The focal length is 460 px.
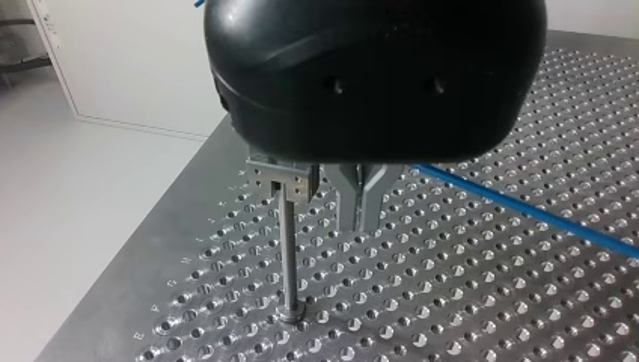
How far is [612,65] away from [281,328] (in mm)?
523

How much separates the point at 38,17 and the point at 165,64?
1.260 feet

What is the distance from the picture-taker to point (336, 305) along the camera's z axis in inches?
11.60

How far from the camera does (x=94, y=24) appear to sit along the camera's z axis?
1335 mm

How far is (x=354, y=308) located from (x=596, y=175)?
10.06 inches

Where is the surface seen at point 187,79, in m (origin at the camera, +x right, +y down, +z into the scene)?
(-0.417, -0.344, 1.411)

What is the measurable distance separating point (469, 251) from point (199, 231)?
0.648ft

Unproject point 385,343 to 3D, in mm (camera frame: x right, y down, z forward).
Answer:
(37, 91, 275)

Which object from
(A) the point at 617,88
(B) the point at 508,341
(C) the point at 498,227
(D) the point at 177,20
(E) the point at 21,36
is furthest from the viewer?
(E) the point at 21,36

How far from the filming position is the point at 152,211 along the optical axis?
0.356 metres

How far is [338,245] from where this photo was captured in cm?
33.4

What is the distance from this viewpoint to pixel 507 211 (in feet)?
1.186

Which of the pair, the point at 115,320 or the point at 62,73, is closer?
the point at 115,320

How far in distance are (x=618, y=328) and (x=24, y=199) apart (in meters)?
1.513

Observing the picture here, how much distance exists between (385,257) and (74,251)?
3.767ft

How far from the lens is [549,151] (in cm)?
42.4

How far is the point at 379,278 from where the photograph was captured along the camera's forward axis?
0.311m

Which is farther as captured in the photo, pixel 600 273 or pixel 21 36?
pixel 21 36

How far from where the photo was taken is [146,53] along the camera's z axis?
137.0cm

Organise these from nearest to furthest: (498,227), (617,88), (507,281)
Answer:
(507,281) → (498,227) → (617,88)

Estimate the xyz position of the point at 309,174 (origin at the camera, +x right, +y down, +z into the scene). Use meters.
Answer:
(-0.006, -0.007, 0.202)

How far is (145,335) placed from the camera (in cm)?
27.6

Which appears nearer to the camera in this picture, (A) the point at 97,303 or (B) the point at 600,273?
(A) the point at 97,303
